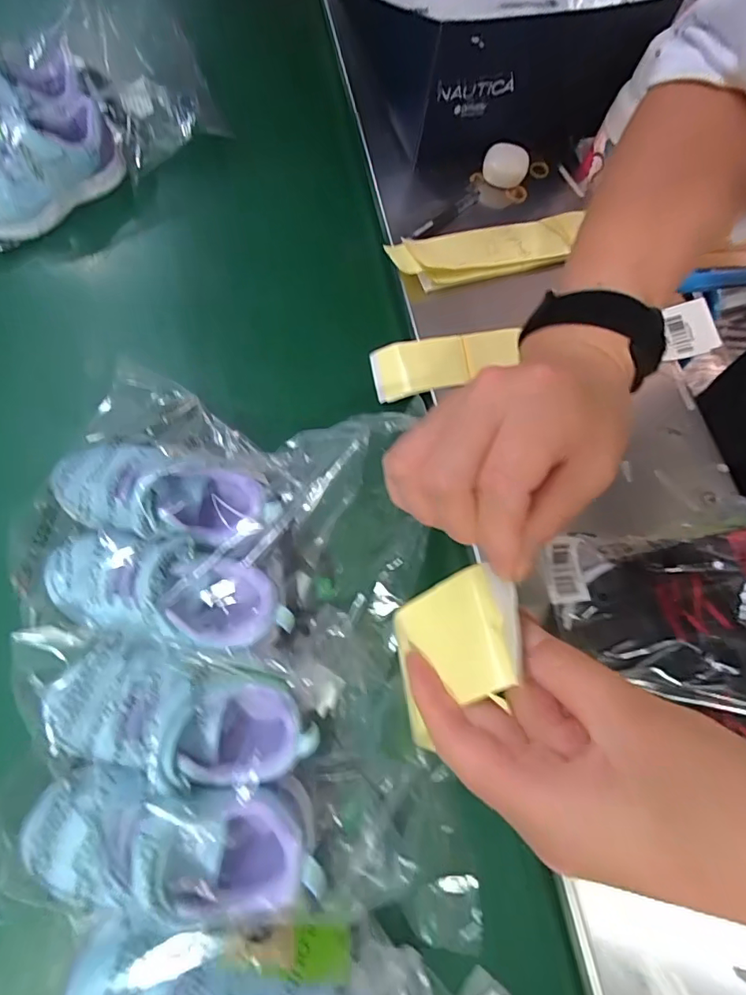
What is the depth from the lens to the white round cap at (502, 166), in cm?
53.8
